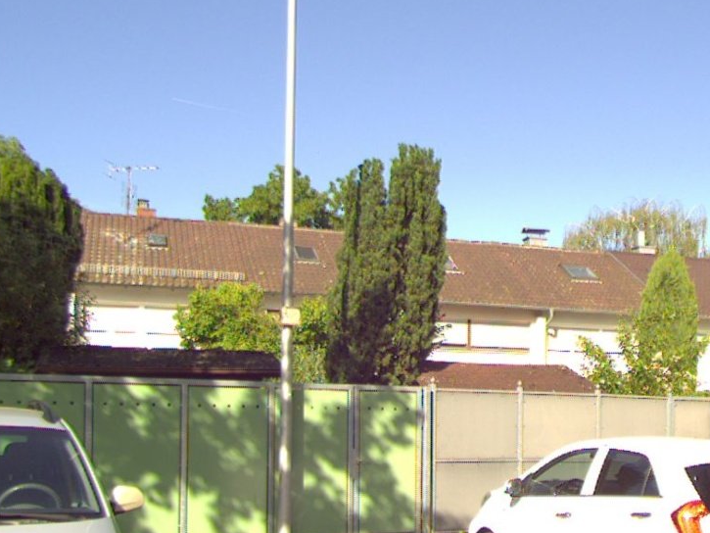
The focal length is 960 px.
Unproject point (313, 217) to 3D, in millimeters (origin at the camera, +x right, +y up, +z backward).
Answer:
(-2100, 2484, -53469)

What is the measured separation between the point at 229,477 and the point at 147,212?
84.1 ft

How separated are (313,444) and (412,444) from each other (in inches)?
52.4

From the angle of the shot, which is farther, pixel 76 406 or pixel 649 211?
pixel 649 211

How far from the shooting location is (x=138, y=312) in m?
30.0

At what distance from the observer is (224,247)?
3351 centimetres

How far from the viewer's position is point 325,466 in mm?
11361

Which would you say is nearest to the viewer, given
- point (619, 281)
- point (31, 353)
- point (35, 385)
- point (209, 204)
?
point (35, 385)

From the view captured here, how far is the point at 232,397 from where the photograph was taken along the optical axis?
434 inches

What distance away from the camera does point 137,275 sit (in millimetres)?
30199

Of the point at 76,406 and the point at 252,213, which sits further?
the point at 252,213

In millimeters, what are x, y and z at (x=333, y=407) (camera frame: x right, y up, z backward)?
(-249, -1610, -11509)

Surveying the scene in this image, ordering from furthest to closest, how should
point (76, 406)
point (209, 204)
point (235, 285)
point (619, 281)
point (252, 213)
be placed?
point (209, 204)
point (252, 213)
point (619, 281)
point (235, 285)
point (76, 406)

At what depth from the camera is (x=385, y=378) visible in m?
13.0

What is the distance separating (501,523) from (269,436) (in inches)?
135

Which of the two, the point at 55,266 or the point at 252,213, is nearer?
the point at 55,266

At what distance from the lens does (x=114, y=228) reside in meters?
33.7

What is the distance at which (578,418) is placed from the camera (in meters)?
13.0

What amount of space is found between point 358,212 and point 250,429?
368cm

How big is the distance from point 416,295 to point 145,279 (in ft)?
60.8

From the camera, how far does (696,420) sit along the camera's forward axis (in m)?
14.1

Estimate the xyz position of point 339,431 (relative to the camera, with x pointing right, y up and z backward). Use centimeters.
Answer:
(-19, -190, -1148)

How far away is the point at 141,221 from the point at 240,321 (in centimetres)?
1171
